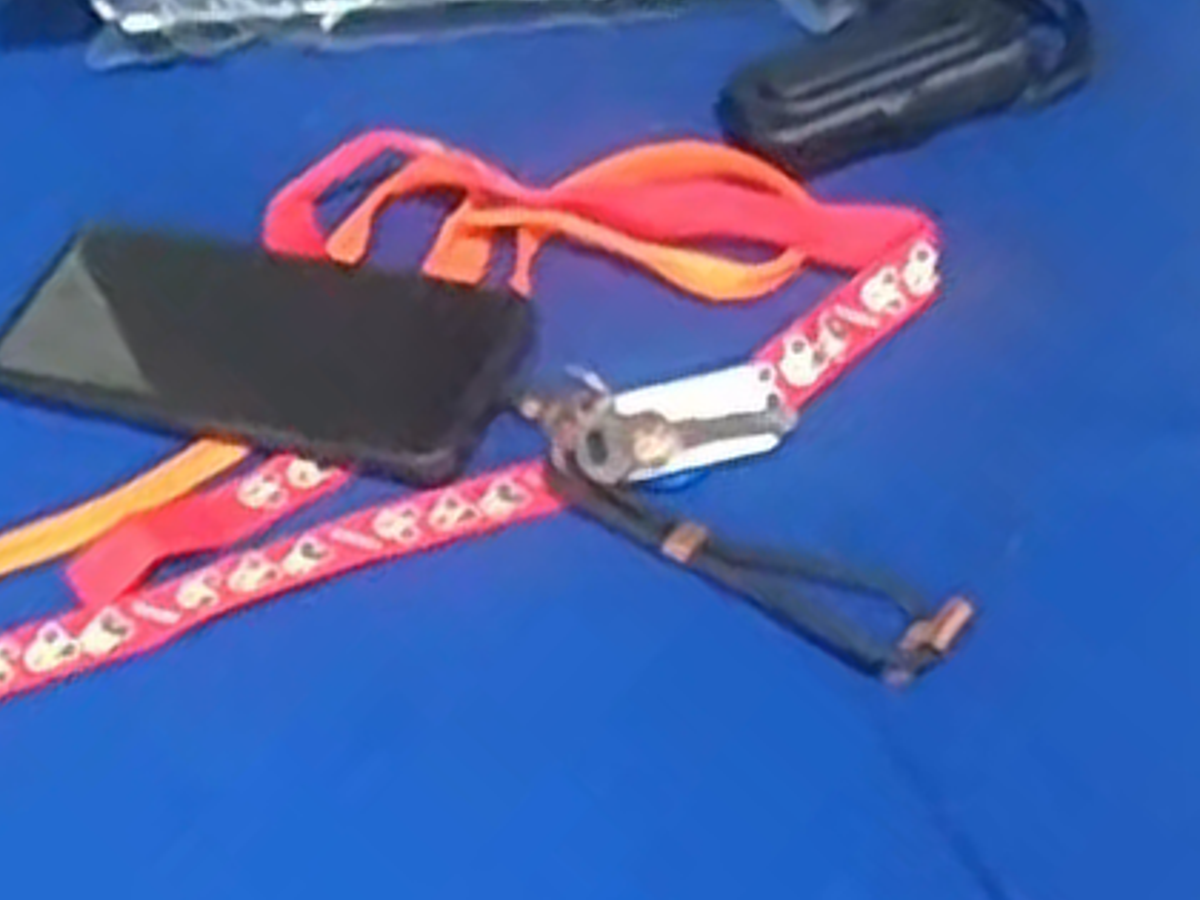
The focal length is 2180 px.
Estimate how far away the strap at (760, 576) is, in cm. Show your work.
Edges: (554, 491), (969, 633)
Real size ≈ 12.8 cm
Size in pixels = √((969 - 554)² + (633 - 491)²) = 439 px
Distance from the camera = focal length × real size / size in pixels = 2180 × 12.8 / 439 = 63.6 cm
